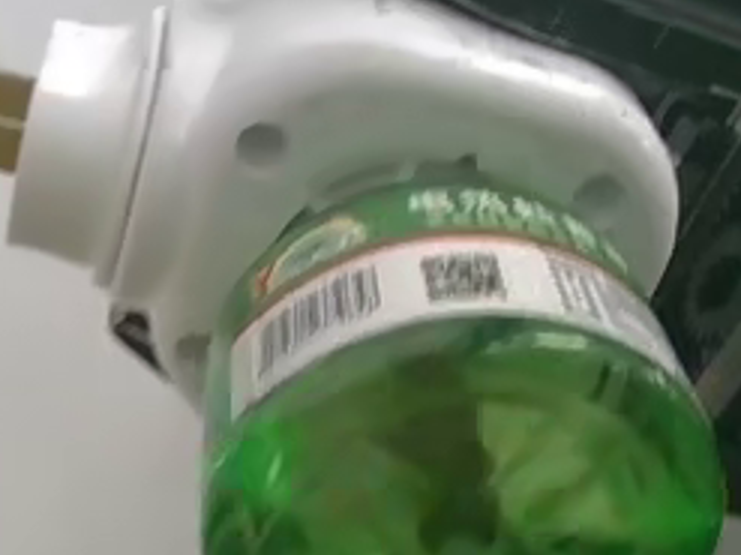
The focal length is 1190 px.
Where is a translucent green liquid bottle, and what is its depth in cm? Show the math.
Pixel: (553, 541)
Edge pixels: (208, 442), (712, 442)
Apparent size = 712 − 208 = 504 px
True size ≈ 4.4 cm
Distance from the camera = focal length × true size ÷ apparent size = 1190 × 4.4 ÷ 504 = 10.4 cm
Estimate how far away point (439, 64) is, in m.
0.113
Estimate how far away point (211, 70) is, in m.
0.117
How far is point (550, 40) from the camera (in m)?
0.124
